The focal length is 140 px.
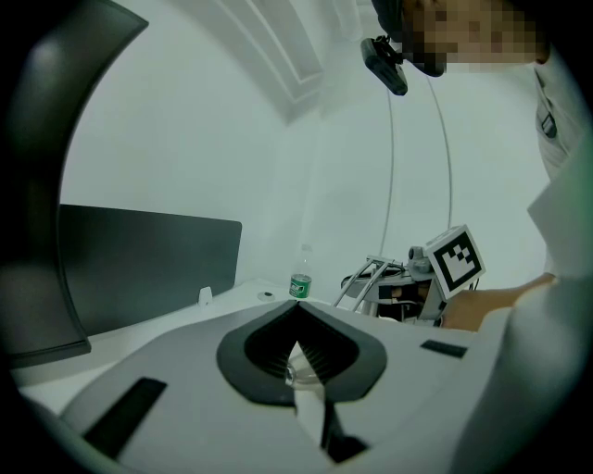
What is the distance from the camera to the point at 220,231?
0.373 m

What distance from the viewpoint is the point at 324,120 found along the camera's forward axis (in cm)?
66.7

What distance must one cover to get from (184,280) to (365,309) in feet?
1.316

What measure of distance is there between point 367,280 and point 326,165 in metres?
0.649

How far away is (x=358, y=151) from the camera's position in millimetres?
602

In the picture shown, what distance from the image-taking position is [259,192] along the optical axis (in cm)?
57.3

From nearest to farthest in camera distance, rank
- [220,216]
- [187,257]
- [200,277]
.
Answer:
1. [187,257]
2. [200,277]
3. [220,216]

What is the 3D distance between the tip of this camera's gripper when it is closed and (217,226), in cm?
34.8

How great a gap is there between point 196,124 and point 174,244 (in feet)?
1.040

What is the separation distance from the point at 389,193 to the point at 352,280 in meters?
0.554

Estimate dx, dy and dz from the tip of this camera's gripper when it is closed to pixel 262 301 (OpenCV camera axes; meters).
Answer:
(-0.128, 0.172, 0.338)

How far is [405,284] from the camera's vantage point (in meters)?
0.145

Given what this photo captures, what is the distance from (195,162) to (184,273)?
11.43 inches

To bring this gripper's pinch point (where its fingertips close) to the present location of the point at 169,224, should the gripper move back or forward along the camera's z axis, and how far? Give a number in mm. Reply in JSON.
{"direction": "forward", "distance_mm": 122}

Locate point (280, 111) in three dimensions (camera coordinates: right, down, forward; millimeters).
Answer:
(-85, -613, 549)

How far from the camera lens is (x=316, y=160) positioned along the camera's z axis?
0.684 m

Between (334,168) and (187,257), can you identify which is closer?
(187,257)

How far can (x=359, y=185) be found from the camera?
0.602m

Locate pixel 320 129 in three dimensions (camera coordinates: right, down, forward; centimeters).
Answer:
(12.7, -60.8, 67.4)

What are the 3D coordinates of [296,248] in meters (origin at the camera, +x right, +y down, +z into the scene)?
(-0.003, 0.062, 0.684)

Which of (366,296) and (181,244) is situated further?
(181,244)

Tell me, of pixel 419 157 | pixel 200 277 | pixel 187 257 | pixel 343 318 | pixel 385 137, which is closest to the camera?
pixel 343 318

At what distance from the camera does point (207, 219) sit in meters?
0.322

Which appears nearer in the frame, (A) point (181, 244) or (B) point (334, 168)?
(A) point (181, 244)

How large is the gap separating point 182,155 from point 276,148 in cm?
44.9

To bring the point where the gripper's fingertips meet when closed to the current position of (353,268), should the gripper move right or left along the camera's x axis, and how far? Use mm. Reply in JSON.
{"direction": "right", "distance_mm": 246}

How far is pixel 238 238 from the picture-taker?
447mm
